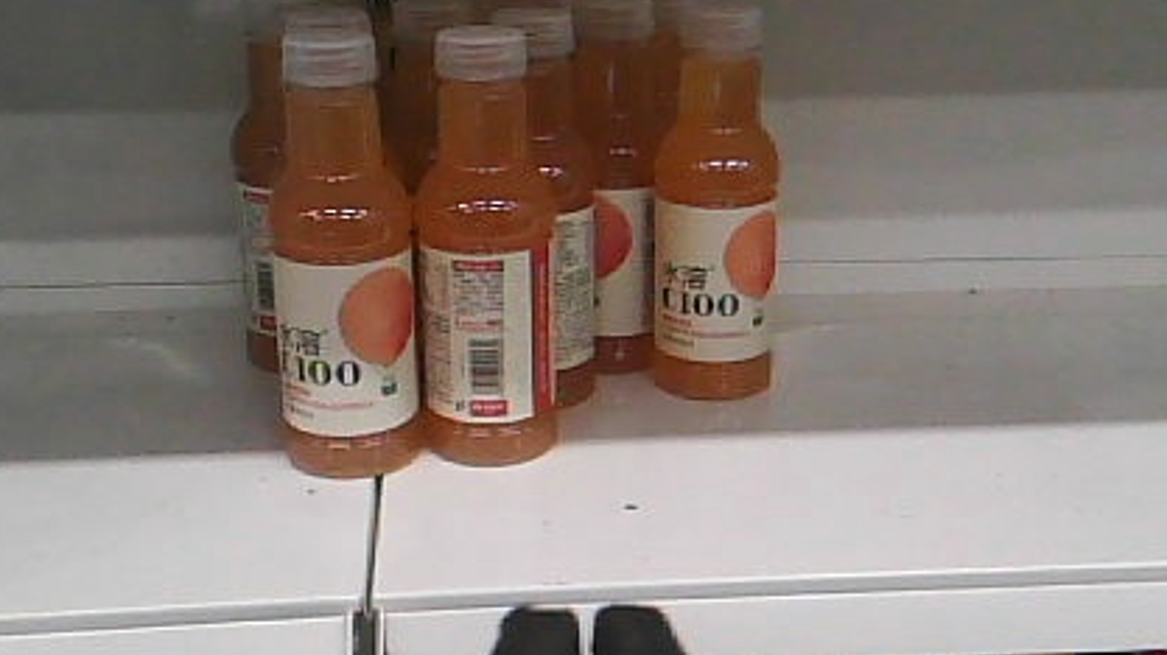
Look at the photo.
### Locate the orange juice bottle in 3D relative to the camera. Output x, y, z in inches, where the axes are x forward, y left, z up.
24.1, 1.7, 2.6

